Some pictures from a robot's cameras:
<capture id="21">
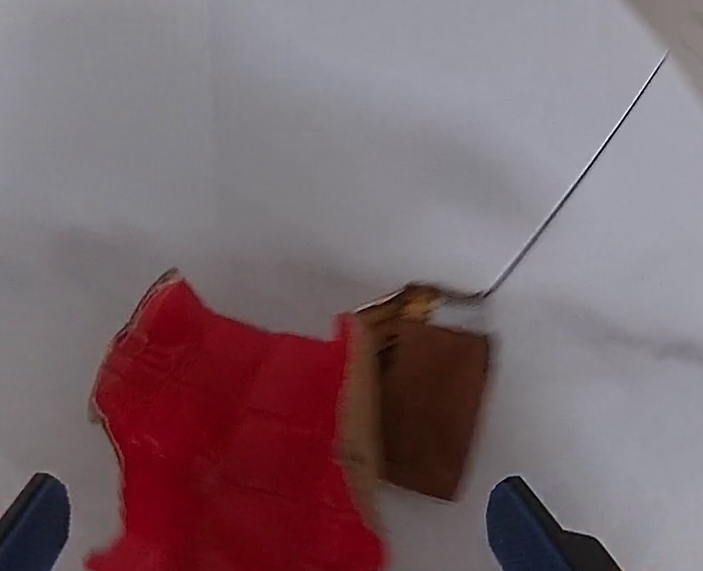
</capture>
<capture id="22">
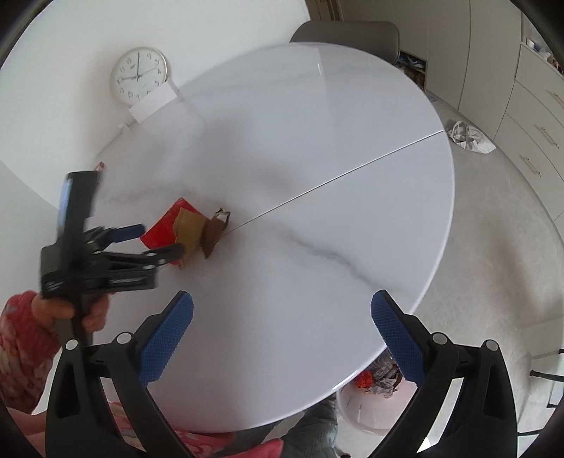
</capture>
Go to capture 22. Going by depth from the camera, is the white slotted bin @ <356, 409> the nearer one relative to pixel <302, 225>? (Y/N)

N.

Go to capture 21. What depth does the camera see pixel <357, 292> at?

19.0 cm.

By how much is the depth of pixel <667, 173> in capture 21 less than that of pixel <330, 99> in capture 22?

9.0 cm.

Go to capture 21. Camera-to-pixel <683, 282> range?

23.4 cm.

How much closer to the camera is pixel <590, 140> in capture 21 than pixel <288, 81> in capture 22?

17.3 cm.

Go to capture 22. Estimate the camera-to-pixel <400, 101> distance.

31.8 cm.

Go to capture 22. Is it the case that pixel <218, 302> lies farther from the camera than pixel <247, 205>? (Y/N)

N.

